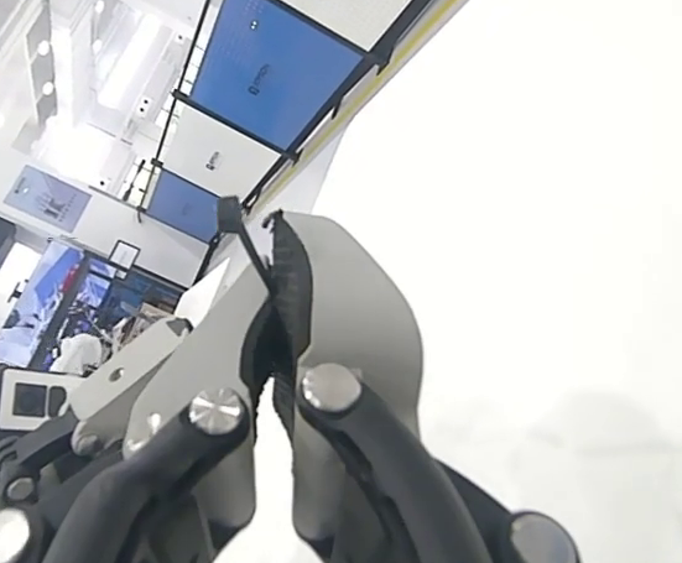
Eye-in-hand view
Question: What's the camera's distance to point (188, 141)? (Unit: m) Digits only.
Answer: 4.424

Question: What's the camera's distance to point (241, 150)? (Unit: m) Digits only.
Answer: 4.333

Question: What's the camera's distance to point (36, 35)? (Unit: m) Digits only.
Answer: 5.694

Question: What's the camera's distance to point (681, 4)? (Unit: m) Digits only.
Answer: 0.257

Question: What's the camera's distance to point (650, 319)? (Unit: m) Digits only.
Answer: 0.203

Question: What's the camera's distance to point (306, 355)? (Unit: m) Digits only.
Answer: 0.098

